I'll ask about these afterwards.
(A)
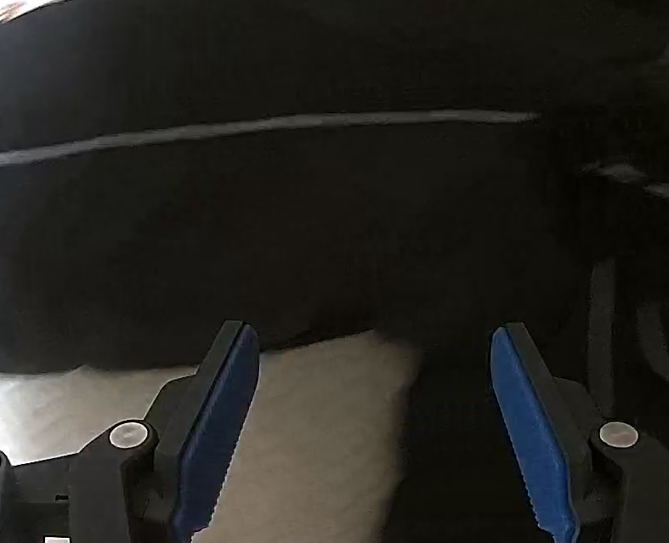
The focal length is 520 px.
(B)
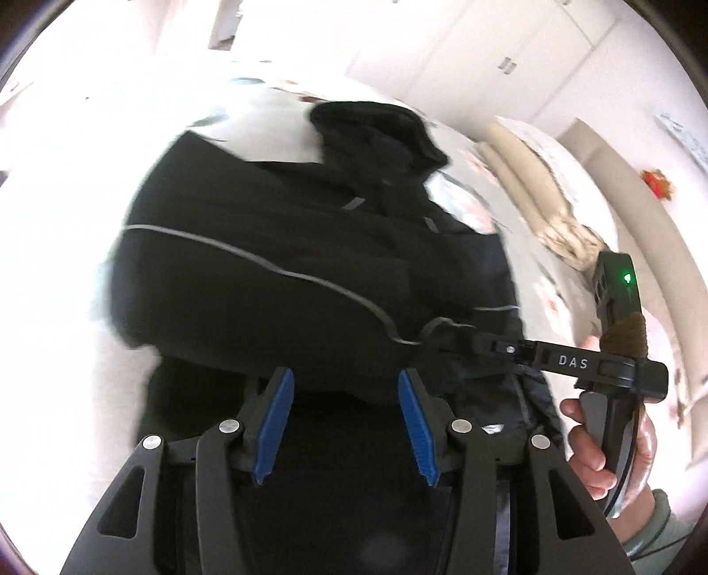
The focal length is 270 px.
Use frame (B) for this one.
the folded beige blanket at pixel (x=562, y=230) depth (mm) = 695
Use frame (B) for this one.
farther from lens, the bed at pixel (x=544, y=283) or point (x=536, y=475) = bed at pixel (x=544, y=283)
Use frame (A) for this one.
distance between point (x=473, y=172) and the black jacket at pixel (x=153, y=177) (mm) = 138
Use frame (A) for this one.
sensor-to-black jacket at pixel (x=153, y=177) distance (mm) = 209
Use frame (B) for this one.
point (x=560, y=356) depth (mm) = 174
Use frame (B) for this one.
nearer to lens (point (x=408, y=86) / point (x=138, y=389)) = point (x=138, y=389)
